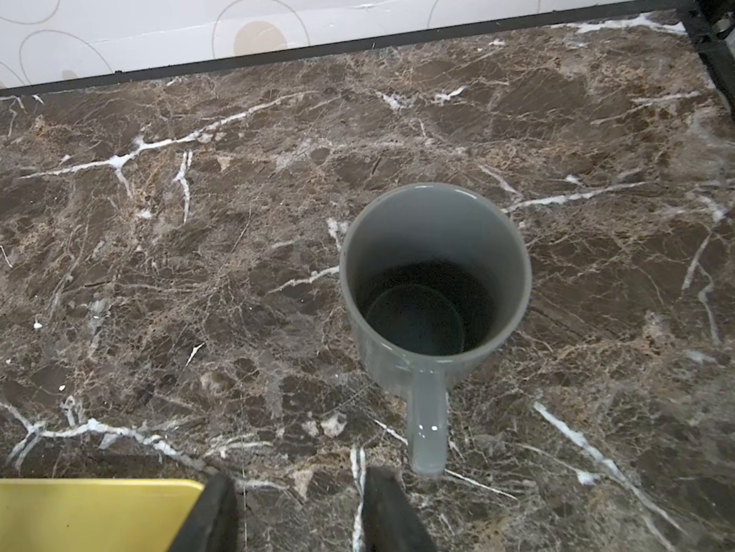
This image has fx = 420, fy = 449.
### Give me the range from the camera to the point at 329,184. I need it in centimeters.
Around 34.2 cm

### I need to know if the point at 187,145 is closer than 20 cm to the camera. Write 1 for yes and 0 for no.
0

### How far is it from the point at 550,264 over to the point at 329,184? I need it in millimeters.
Around 169 mm

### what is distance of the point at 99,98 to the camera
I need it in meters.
Around 0.384 m

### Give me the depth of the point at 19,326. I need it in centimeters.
Around 29.9 cm

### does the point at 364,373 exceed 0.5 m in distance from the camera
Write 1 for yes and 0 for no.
0

